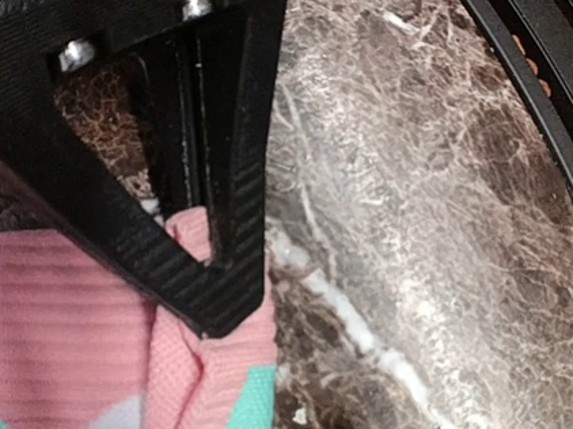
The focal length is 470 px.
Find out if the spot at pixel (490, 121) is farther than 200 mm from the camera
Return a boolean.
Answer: false
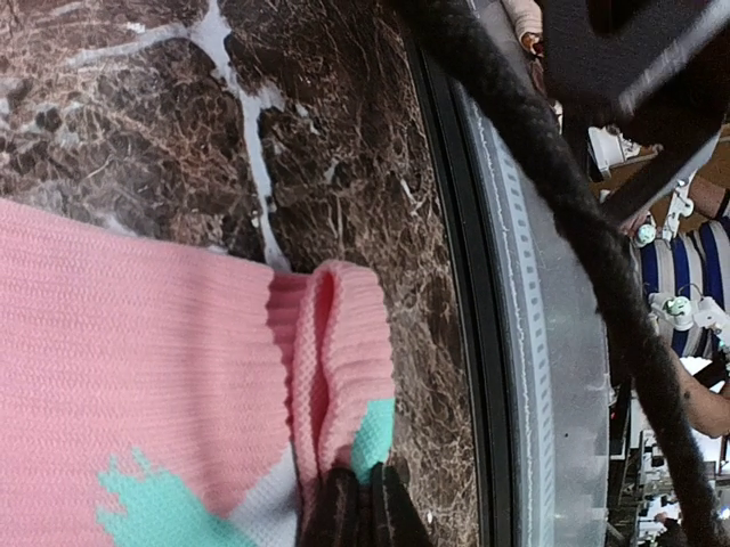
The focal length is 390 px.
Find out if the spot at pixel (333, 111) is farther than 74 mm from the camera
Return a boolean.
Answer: true
